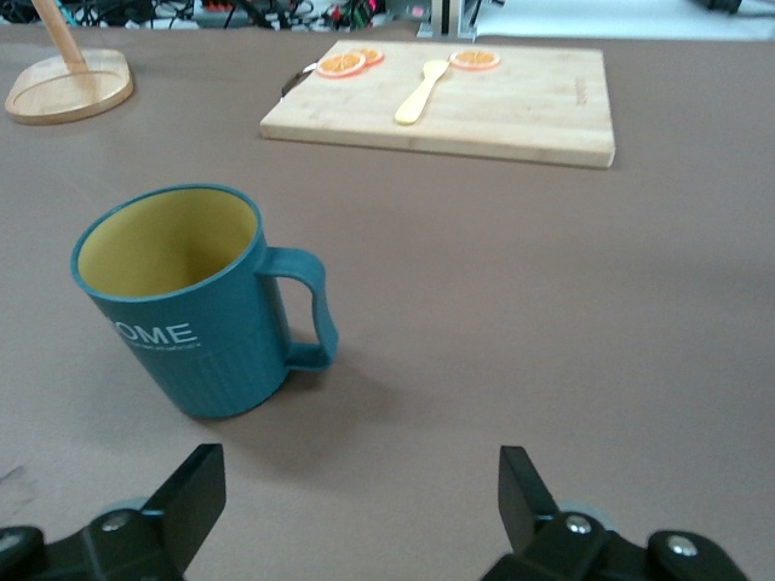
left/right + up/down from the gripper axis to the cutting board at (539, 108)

6.0 inches right; 8.6 inches up

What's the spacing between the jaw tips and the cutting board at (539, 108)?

~16.1 inches

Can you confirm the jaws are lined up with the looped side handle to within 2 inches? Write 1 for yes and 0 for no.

0

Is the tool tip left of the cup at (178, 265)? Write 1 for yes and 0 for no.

0

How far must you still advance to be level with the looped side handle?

~2.1 inches

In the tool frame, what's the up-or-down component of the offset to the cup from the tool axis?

2.8 inches up

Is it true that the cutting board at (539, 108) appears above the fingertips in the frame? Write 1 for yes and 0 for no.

1

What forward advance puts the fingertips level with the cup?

~4.0 inches

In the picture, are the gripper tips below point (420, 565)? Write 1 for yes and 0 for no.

0

